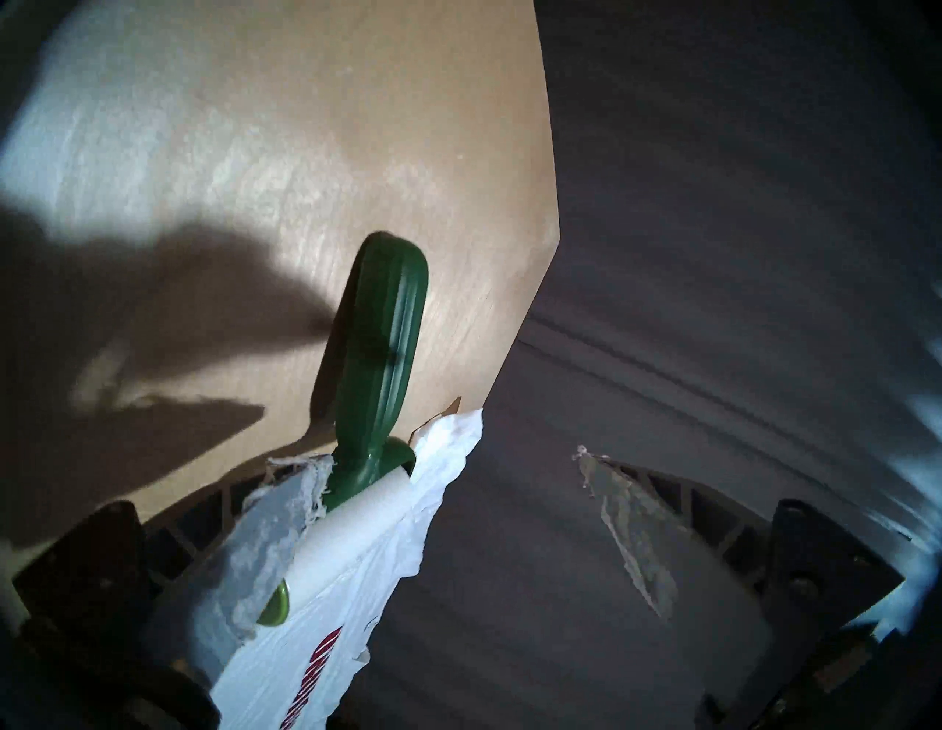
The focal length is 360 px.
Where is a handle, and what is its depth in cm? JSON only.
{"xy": [386, 351], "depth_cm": 14.1}
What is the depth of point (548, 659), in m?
1.014
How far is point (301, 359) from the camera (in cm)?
13.6
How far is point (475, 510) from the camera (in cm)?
111.8
